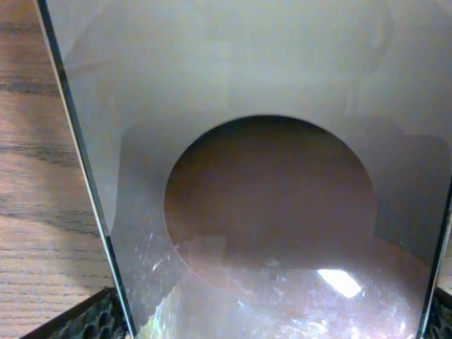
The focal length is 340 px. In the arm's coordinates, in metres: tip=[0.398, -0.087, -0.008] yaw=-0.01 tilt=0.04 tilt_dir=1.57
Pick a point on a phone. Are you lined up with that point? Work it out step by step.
Phone: pixel (273, 114)
Spot straight below the gripper: (259, 309)
Error right in the image ≈ 0.002 m
Error up in the image ≈ 0.055 m
Image right, in the arm's axes = (cos(yaw), sin(yaw)) = (cos(-0.01), sin(-0.01)) = (1.000, -0.010)
Image up, in the arm's axes = (-sin(yaw), cos(yaw)) = (0.010, 1.000)
Move = error right * image right + error up * image up = 0.002 * (1.000, -0.010) + 0.055 * (0.010, 1.000) = (0.003, 0.055) m
Target = tip + move = (0.398, -0.087) + (0.003, 0.055) = (0.401, -0.032) m
Length of the move = sqrt(0.003^2 + 0.055^2) = 0.055 m
Lined up (within 0.02 m)? 0.055 >= 0.02, so no
